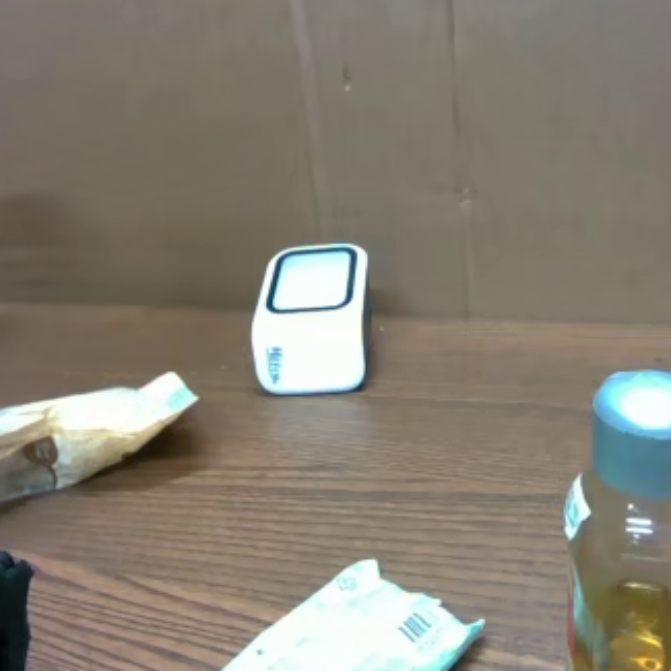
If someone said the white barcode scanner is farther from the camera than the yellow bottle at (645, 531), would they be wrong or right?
right

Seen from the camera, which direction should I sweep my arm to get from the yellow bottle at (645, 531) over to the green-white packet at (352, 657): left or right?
left

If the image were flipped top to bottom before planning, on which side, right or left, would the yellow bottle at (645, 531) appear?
right

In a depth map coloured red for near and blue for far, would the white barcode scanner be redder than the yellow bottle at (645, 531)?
no

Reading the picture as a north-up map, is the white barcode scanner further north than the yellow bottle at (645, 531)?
yes

